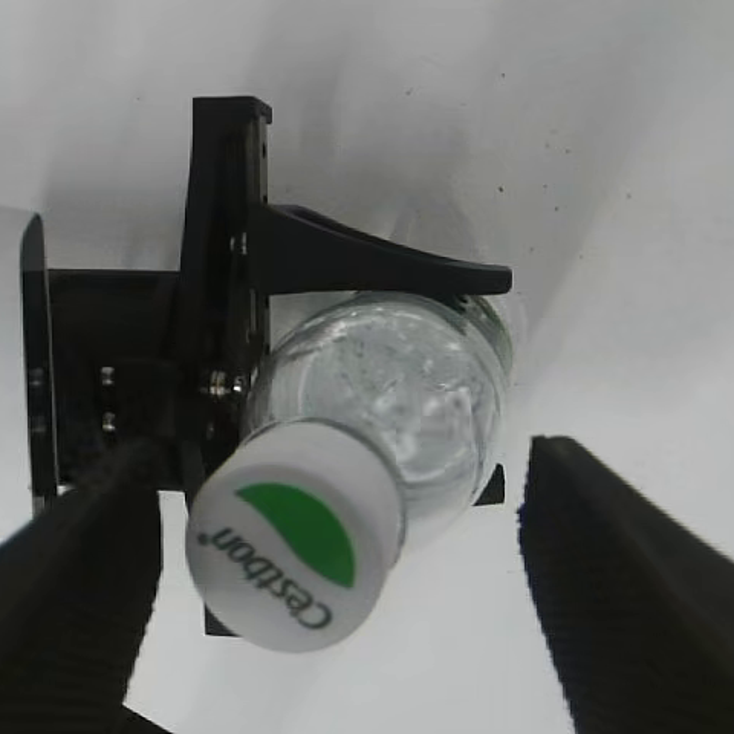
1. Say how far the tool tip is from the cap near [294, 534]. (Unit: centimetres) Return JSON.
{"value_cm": 1.7}
